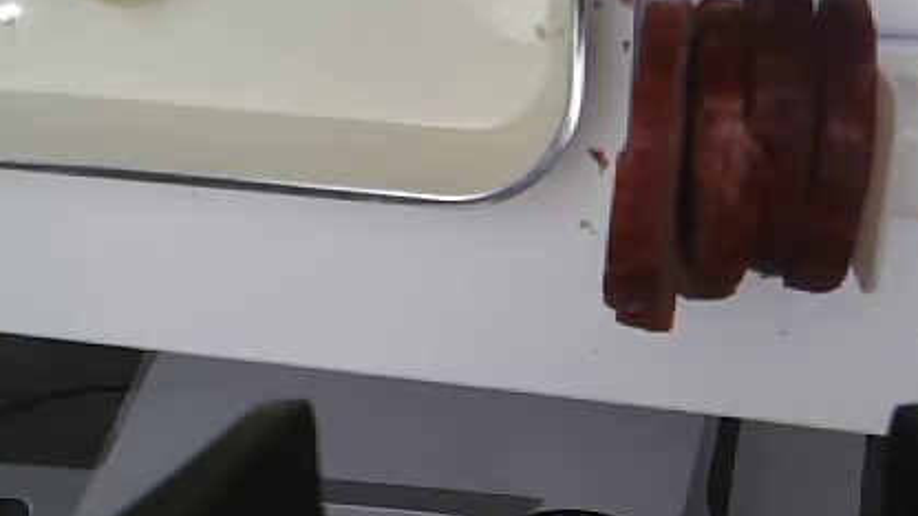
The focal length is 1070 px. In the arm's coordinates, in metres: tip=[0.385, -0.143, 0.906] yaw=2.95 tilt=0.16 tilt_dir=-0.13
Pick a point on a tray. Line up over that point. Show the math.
Tray: at (380, 45)
Going straight down, the gripper lands at: (666, 232)
Error right in the image ≈ -0.074 m
Error up in the image ≈ 0.011 m
Image right, in the arm's axes = (cos(yaw), sin(yaw)) = (cos(2.95), sin(2.95)) = (-0.982, 0.190)
Image up, in the arm's axes = (-sin(yaw), cos(yaw)) = (-0.190, -0.982)
Move = error right * image right + error up * image up = -0.074 * (-0.982, 0.190) + 0.011 * (-0.190, -0.982) = (0.071, -0.025) m
New position = tip + move = (0.385, -0.143) + (0.071, -0.025) = (0.456, -0.168) m
Length of the move = sqrt(0.071^2 + (-0.025)^2) = 0.075 m
Lined up before moving (within 0.02 m)? 0.075 >= 0.02, so no
